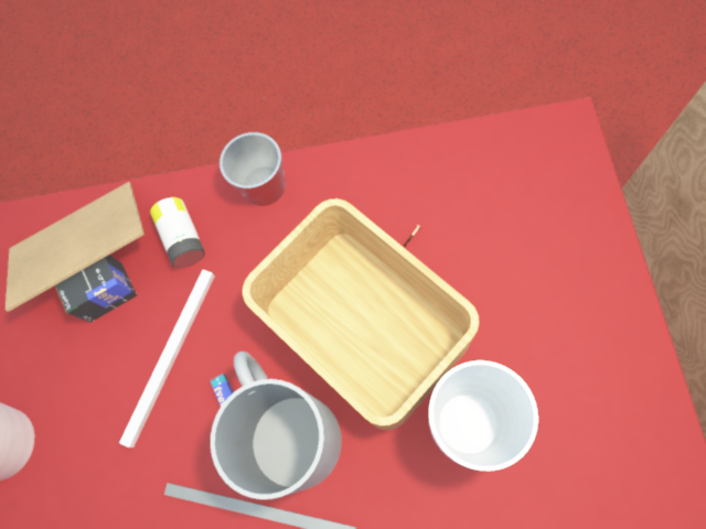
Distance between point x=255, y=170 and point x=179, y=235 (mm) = 105
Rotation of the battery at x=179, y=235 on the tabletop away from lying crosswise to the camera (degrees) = 63
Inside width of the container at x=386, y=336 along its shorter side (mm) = 110
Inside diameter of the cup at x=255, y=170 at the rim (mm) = 53
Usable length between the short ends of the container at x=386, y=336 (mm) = 159
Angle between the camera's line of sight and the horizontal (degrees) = 71
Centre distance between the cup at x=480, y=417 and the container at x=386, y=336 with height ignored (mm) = 126
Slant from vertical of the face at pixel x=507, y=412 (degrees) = 7
